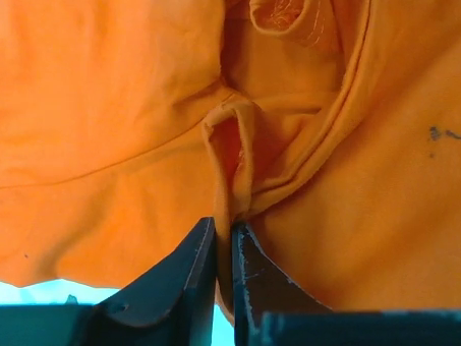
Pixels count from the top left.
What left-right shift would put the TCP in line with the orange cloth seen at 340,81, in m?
Right: 0.047 meters.
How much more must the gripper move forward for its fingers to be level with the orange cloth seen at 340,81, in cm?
5.3 centimeters.
